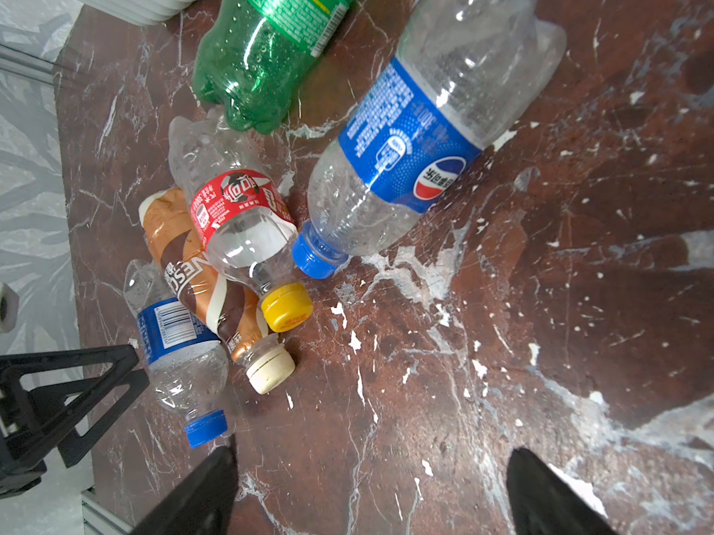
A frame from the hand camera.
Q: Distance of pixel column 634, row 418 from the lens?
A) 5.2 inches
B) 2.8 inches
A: A) 5.2 inches
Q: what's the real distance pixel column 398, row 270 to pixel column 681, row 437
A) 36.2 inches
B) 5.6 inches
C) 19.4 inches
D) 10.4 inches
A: B) 5.6 inches
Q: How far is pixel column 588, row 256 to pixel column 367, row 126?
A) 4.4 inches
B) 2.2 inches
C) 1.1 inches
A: A) 4.4 inches
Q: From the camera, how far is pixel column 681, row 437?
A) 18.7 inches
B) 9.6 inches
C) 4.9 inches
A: C) 4.9 inches
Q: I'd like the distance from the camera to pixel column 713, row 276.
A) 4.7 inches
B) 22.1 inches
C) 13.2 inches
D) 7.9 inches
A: A) 4.7 inches
